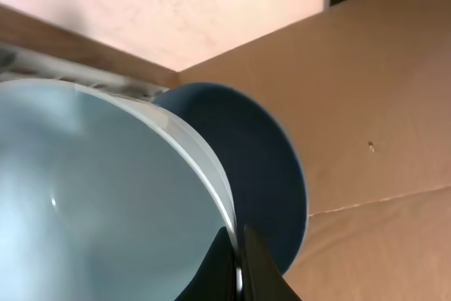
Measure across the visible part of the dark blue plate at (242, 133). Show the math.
Actual size ≈ 16.1 cm
Opposite edges: (198, 83), (299, 248)
Apparent size = √((299 - 198)² + (248 - 83)²) = 193 px
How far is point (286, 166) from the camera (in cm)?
22.2
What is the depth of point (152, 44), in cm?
48.3
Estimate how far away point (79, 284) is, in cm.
14.2
